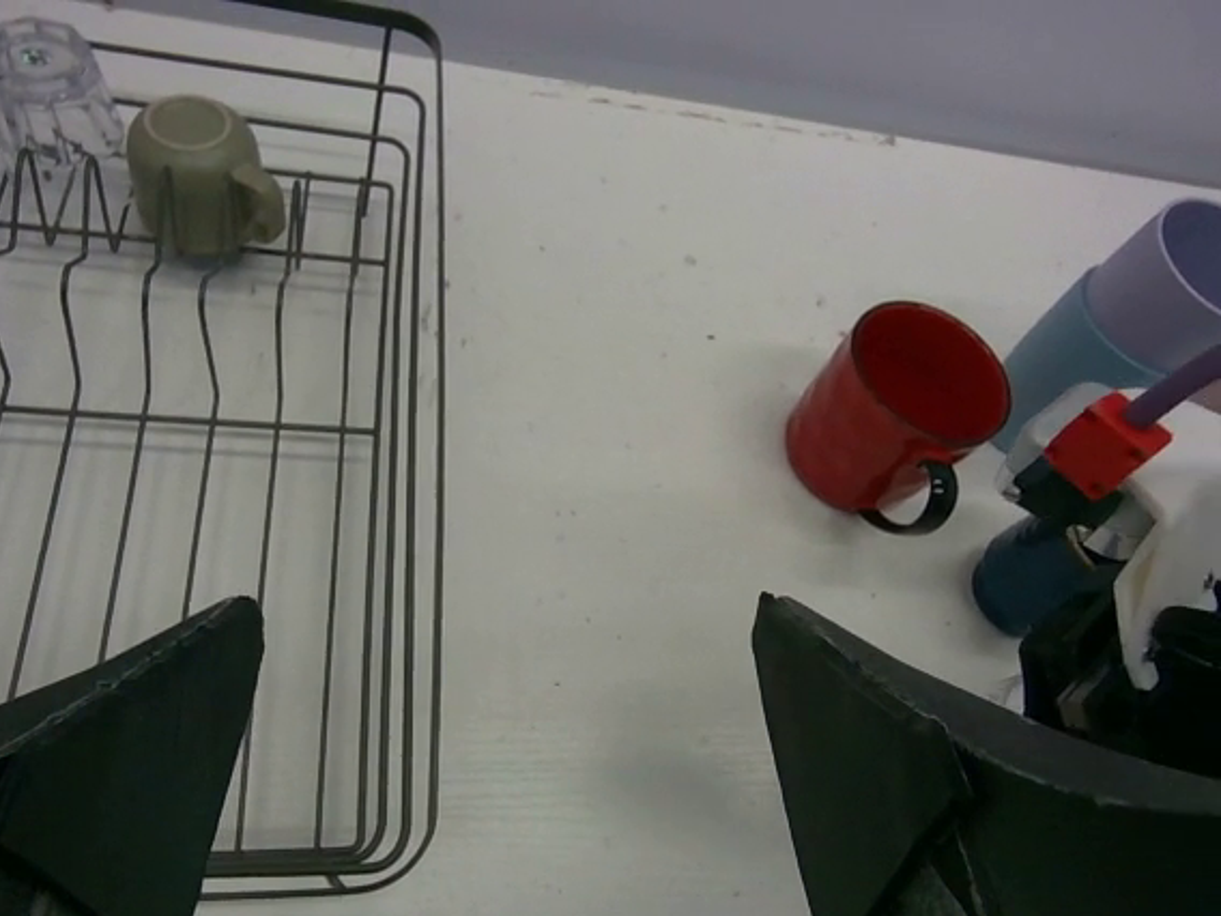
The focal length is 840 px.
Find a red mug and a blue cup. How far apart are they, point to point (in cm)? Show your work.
Red mug: pixel (912, 392), depth: about 47.3 cm
Blue cup: pixel (1065, 349), depth: about 45.3 cm
Difference in the image plane: about 7.8 cm
Depth difference = 47.3 - 45.3 = 2.0 cm
Distance = sqrt(difference in the image plane^2 + depth difference^2) = sqrt(7.8^2 + 2.0^2) = 8.1 cm
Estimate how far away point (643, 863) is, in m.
0.366
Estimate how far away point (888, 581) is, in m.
0.458
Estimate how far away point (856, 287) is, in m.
0.559
